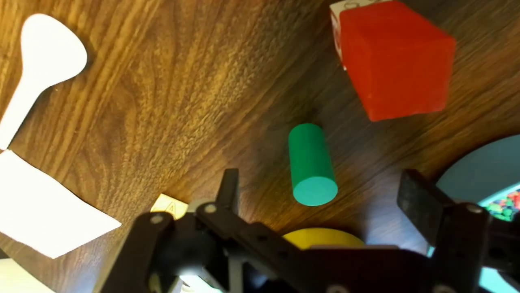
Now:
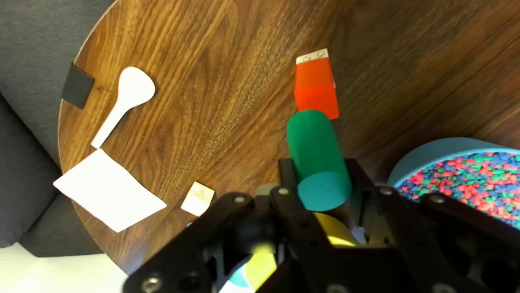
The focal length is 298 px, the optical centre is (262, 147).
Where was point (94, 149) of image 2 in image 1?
[0, 150]
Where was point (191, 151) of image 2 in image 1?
[154, 153]
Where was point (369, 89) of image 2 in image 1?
hidden
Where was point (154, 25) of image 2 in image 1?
out of view
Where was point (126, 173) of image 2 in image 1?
[55, 183]
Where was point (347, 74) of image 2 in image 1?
hidden
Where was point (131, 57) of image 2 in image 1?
[40, 0]
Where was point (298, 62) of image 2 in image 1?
[337, 11]
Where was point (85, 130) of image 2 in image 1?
out of view
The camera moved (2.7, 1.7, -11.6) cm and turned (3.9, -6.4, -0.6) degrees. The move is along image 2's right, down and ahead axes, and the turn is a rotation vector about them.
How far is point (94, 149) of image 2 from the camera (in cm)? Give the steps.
Same point in image 1: (0, 150)
Lens distortion: small
Corrected for the turn = (0, 150) rotated by (-3.9, 6.4, 0.6) degrees = (53, 167)
Shift in x = 53 - 94 = -41 px
Pixels from centre = 53 - 262 = -209 px
Depth = (focal length * move right - pixels from centre * move ahead) / shift = (298 * 2.7 - (-209) * (-11.6)) / (-41) = (804.6 - 2424.4) / (-41) = -1619.8 / (-41) = 39.5 cm
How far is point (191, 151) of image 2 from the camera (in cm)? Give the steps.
Same point in image 1: (154, 153)
Lens distortion: small
Corrected for the turn = (154, 153) rotated by (-3.9, 6.4, 0.6) degrees = (190, 172)
Shift in y = 172 - 151 = 21 px
Pixels from centre = 172 - 147 = 25 px
Depth = (focal length * move down - pixels from centre * move ahead) / shift = (298 * 1.7 - 25 * (-11.6)) / 21 = (506.6 - (-290)) / 21 = 796.6 / 21 = 37.9 cm
